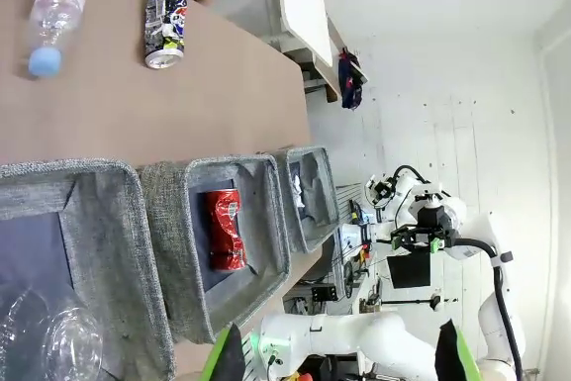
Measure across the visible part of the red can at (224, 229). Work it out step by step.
Actual span ≈ 11.9 cm
Edge pixels: (221, 189), (229, 271)
Apparent span = √((229 - 221)² + (271 - 189)²) = 82 px
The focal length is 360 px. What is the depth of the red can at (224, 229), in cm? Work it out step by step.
Depth = focal length · actual span / apparent span = 360 · 11.9 / 82 = 52.2 cm
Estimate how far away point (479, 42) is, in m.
2.89
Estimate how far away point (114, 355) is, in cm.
31.7
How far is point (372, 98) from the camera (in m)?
3.35
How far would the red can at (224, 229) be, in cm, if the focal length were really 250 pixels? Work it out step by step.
Depth = focal length · actual span / apparent span = 250 · 11.9 / 82 = 36.3 cm
